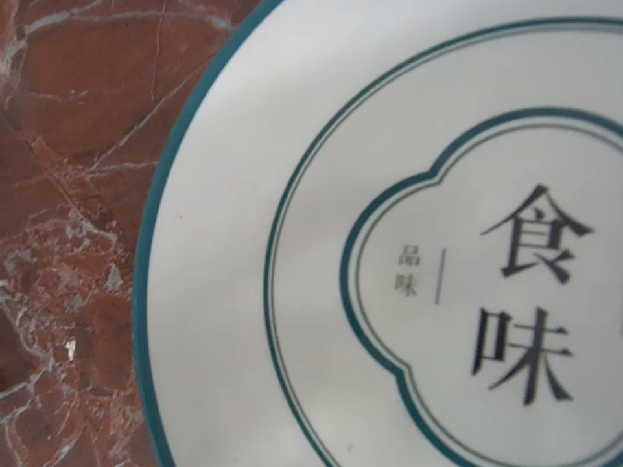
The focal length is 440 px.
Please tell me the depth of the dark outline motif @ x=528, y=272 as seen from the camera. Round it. 13 centimeters
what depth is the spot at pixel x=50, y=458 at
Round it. 13 centimeters
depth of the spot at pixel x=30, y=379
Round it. 14 centimeters
